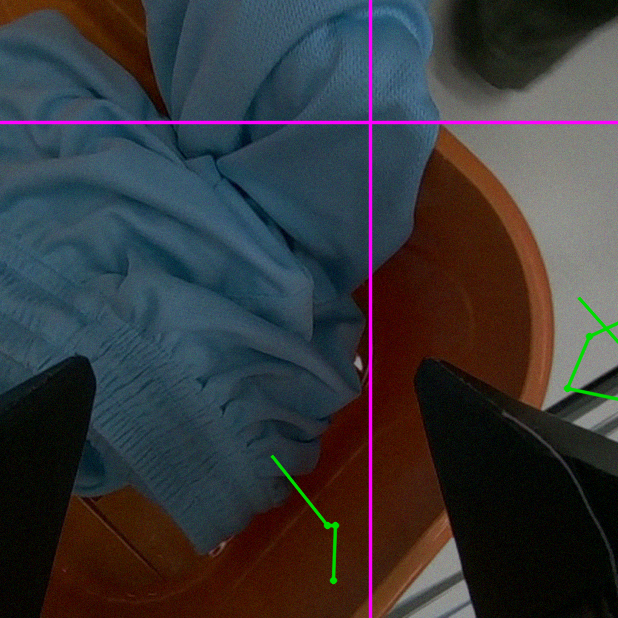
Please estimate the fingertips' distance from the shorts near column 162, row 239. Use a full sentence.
The distance separating the shorts near column 162, row 239 from the fingertips is 11.1 centimeters.
